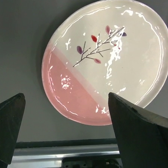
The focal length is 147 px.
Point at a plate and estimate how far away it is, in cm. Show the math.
Position in the image: (104, 63)
Edges: (45, 92), (167, 29)
Size in the image = √((167 - 45)² + (92 - 29)²) = 137 px
Actual size ≈ 21.4 cm
Depth = focal length · actual size / size in the image = 147 · 21.4 / 137 = 23.0 cm
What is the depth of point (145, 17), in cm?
21.4
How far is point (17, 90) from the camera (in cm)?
23.9
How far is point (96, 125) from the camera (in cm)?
27.2
